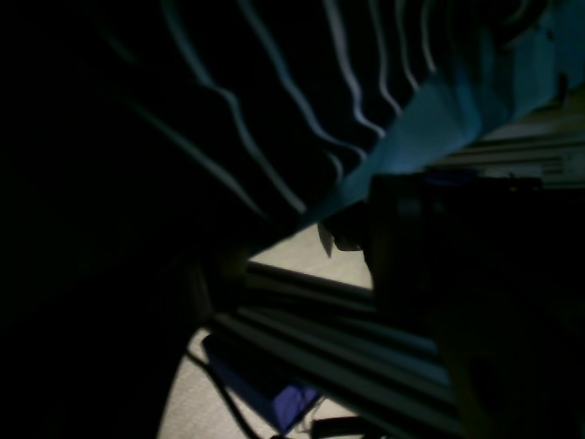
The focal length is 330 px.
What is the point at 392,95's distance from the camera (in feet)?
0.626

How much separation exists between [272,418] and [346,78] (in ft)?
0.812

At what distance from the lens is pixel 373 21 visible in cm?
16.7

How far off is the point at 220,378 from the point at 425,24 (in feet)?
1.029

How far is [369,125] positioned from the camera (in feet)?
0.591

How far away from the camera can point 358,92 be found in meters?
0.170

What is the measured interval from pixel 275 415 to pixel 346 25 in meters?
0.264

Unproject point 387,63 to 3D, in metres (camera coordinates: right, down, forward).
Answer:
(0.054, -0.088, 0.183)

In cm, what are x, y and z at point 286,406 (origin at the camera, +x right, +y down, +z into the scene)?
(-0.4, 14.7, 25.8)

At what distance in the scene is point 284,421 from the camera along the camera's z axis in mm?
258

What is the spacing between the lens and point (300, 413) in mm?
267

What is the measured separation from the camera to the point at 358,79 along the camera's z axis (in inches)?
6.57

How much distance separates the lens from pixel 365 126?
17.8 cm

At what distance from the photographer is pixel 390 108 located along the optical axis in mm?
191

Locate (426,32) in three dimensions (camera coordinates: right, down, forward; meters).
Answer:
(0.087, -0.122, 0.209)
